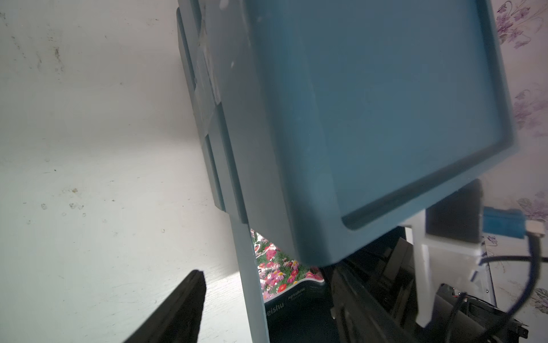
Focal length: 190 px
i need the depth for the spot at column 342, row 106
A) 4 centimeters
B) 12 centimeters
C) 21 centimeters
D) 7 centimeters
D
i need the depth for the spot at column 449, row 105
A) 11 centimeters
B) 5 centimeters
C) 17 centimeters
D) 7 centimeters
A
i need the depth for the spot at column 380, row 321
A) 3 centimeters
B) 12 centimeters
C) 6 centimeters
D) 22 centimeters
C
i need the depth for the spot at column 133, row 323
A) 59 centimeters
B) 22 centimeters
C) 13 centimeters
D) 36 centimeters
B
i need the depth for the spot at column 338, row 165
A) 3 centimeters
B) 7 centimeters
B
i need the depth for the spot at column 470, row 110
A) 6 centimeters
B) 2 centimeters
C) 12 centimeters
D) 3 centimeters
C
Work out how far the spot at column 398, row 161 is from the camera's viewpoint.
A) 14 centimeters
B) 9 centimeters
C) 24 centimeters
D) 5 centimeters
B
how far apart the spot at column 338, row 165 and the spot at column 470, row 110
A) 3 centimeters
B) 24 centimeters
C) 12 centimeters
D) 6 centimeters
C
